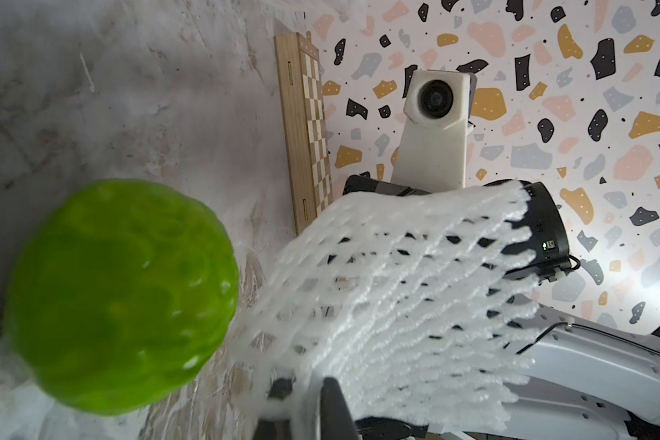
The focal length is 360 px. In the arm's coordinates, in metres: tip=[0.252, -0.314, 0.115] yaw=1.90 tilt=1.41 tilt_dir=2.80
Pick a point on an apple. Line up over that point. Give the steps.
Apple: at (117, 297)
Going straight down, the gripper lands at: (136, 394)
Offset right in the image ≈ -0.016 m
Offset up in the image ≈ 0.024 m
Image right, in the arm's axes = (cos(yaw), sin(yaw)) = (cos(1.90), sin(1.90)) = (-0.323, 0.946)
Image up, in the arm's axes = (-sin(yaw), cos(yaw)) = (-0.946, -0.323)
Move = offset right × image right + offset up × image up = -0.016 × (-0.323, 0.946) + 0.024 × (-0.946, -0.323) = (-0.018, -0.023) m
New position = tip + move = (0.252, -0.314) + (-0.018, -0.023) = (0.234, -0.337) m
Distance to move = √((-0.018)² + (-0.023)²) = 0.029 m
Lined up before the move (within 0.02 m)? 0.029 ≥ 0.02, so no
